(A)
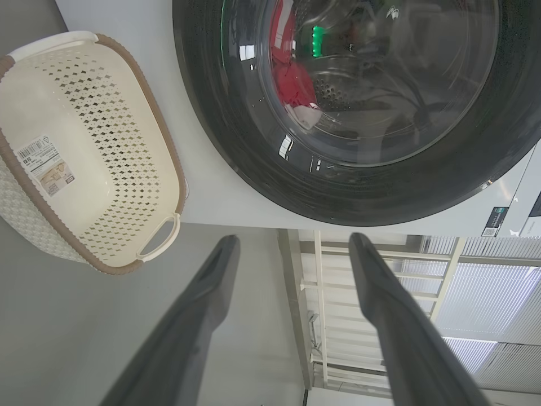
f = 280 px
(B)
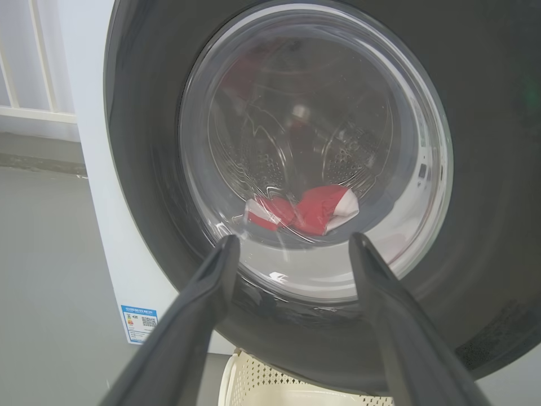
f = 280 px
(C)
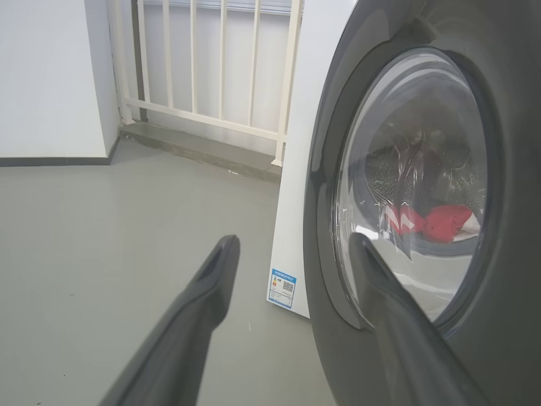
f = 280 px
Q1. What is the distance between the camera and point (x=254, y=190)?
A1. 57.5 in

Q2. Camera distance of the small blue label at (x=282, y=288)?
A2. 27.9 in

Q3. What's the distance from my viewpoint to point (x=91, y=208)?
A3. 46.1 in

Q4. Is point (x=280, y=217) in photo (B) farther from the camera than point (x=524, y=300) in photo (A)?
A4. no

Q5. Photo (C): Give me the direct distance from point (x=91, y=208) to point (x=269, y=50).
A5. 44.3 in

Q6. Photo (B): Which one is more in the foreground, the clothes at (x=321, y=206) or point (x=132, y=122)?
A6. point (x=132, y=122)

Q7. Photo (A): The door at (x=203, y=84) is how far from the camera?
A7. 15.8 in

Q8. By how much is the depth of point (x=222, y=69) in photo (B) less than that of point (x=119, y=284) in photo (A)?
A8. 8.8 in

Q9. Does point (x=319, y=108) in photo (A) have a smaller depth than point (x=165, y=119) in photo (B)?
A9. no

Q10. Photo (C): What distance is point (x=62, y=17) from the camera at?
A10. 52.0 in

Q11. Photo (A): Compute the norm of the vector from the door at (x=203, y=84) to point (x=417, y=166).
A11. 13.1 in

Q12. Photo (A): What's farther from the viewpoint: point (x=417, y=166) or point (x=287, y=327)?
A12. point (x=287, y=327)

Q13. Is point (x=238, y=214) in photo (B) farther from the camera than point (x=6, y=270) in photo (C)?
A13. no

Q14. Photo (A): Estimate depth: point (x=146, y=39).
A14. 16.7 in

